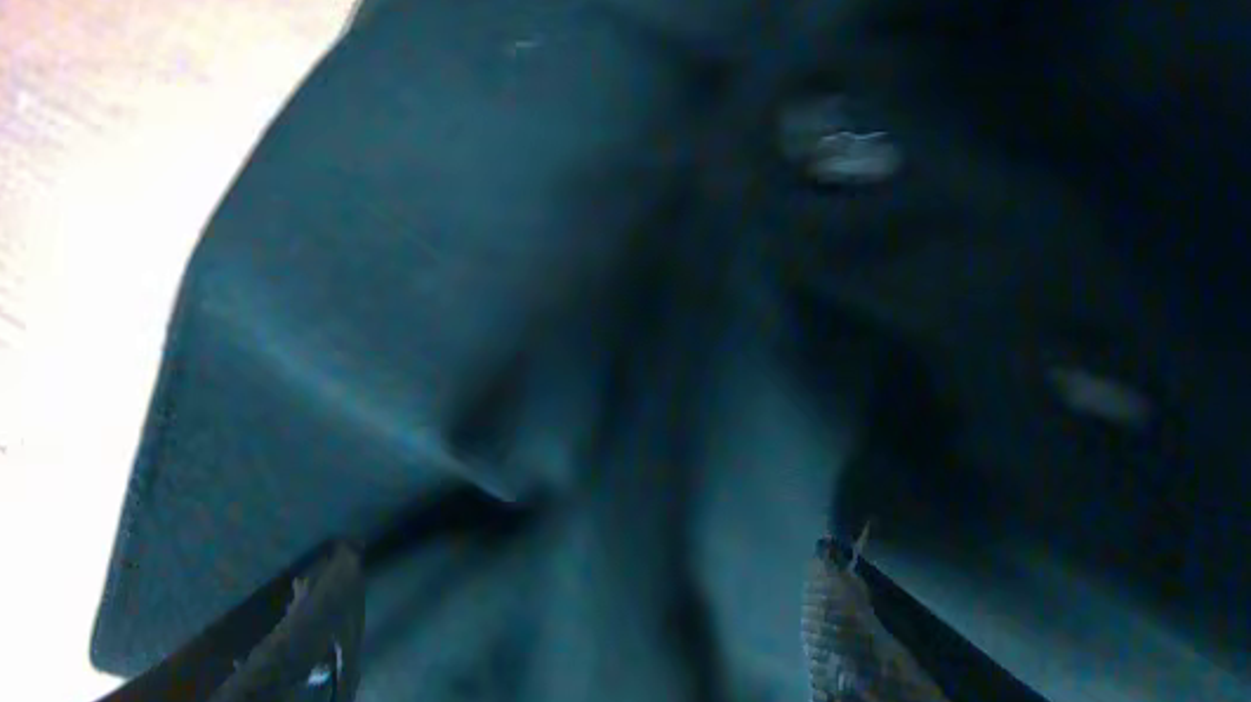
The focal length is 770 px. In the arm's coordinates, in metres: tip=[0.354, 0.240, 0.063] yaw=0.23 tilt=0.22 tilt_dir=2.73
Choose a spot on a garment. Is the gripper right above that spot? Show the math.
Garment: pixel (540, 302)
Spot straight below the gripper: (638, 415)
Error right in the image ~ -0.019 m
Error up in the image ~ 0.022 m
Image right, in the arm's axes = (cos(yaw), sin(yaw)) = (cos(0.23), sin(0.23)) = (0.974, 0.228)
Image up, in the arm's axes = (-sin(yaw), cos(yaw)) = (-0.228, 0.974)
Move = error right * image right + error up * image up = -0.019 * (0.974, 0.228) + 0.022 * (-0.228, 0.974) = (-0.024, 0.017) m
Target = tip + move = (0.354, 0.240) + (-0.024, 0.017) = (0.330, 0.257) m
Distance to move = sqrt((-0.024)**2 + 0.017**2) = 0.029 m
Lined up (within 0.02 m)? 0.029 >= 0.02, so no
